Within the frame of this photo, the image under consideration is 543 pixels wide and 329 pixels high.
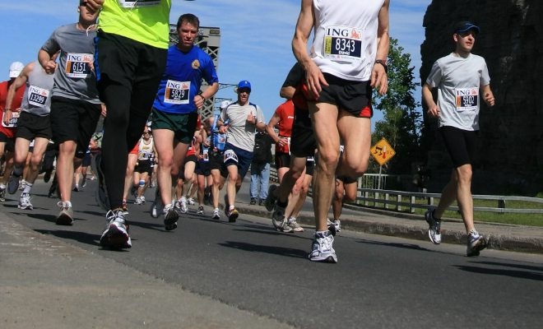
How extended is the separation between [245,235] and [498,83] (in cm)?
4344

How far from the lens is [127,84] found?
7410 millimetres

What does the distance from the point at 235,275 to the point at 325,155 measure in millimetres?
1715

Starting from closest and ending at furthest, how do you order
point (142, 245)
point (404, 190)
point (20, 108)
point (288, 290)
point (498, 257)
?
point (288, 290), point (142, 245), point (498, 257), point (20, 108), point (404, 190)

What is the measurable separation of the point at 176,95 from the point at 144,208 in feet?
26.0

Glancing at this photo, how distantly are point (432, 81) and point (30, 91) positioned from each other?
583 centimetres

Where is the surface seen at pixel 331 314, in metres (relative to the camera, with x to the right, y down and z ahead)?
(0.25, 0.63, 4.61)

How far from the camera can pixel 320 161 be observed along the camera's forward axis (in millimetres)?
7609

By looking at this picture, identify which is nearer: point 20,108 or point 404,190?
point 20,108

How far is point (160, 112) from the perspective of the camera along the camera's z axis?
1099cm

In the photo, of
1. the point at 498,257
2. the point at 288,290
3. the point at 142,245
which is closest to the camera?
the point at 288,290

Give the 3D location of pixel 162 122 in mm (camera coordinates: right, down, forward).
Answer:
(-1094, -425, 10984)

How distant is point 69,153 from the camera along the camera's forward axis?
10000 millimetres

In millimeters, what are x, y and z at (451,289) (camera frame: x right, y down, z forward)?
(979, 679, 5961)

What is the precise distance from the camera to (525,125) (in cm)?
5097

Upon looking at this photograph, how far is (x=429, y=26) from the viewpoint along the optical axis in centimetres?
7012

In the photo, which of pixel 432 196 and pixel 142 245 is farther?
pixel 432 196

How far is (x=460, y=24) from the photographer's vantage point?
35.4 feet

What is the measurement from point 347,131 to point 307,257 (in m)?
0.94

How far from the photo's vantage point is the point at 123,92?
7344mm

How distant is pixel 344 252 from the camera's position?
29.3 feet

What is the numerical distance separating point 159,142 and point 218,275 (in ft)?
16.7

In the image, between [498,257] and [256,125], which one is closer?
[498,257]
